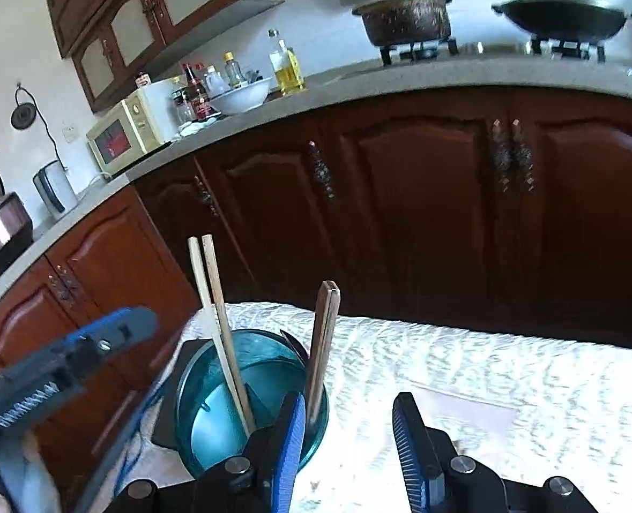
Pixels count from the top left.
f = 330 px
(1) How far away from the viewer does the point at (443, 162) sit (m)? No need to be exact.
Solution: Roughly 0.62 meters.
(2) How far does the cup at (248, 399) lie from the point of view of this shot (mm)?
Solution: Roughly 245 millimeters.
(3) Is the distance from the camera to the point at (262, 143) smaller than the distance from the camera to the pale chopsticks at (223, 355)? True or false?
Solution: False.
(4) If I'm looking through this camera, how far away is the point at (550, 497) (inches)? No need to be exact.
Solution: Roughly 2 inches.
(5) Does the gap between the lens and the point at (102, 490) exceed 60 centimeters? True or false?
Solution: False.
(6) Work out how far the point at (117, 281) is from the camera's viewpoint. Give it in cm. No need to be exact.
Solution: Roughly 104 centimeters.
